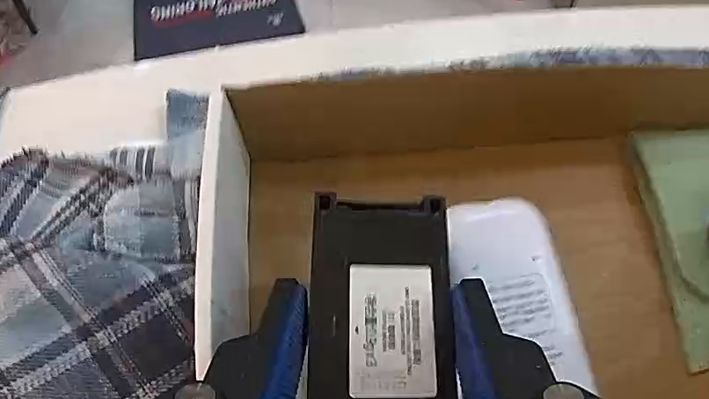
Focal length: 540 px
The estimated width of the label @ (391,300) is 1.8 centimeters.
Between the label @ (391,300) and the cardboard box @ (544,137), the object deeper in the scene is the cardboard box.
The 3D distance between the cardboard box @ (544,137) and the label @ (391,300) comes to 10.0 centimeters.
